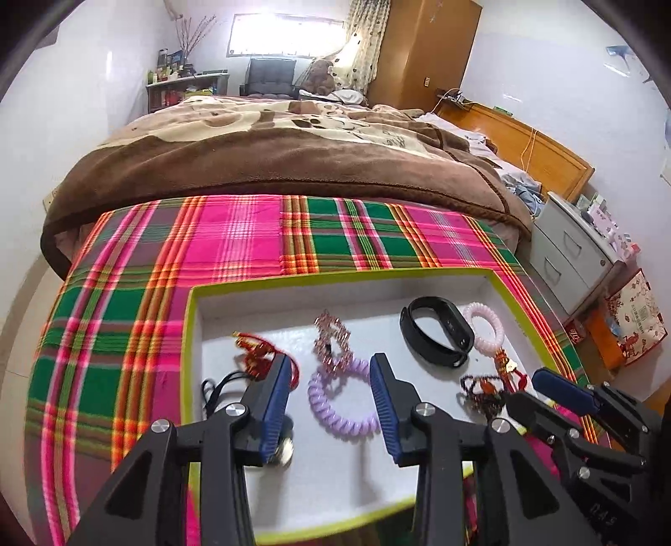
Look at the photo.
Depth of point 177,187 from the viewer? 46.7 cm
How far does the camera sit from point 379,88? 188.1 cm
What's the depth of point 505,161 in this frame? 120.9 cm
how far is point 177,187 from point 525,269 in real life 124.3 cm
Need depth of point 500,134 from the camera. 119.7 cm
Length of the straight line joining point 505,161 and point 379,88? 146.9 cm
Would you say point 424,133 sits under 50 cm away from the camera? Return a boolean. False
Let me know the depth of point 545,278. 77.6 cm
